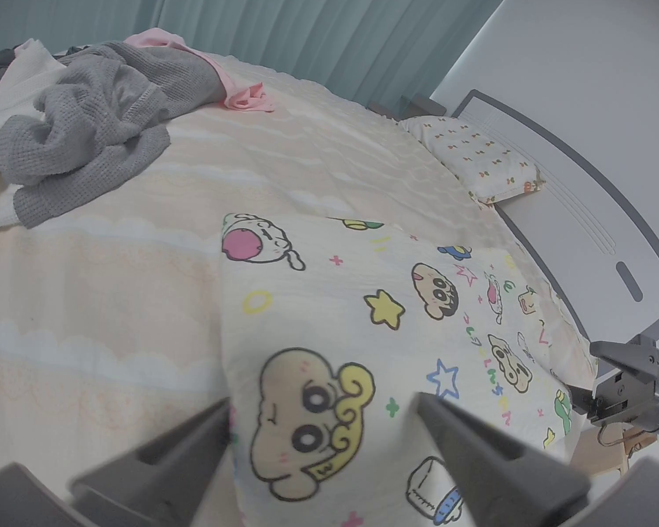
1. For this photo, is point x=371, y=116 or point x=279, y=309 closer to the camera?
Point x=279, y=309.
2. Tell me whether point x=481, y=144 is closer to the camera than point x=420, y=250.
No.
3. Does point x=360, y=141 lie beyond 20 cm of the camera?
Yes.
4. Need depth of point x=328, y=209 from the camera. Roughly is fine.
21 cm.
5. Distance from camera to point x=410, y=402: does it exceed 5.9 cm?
Yes.
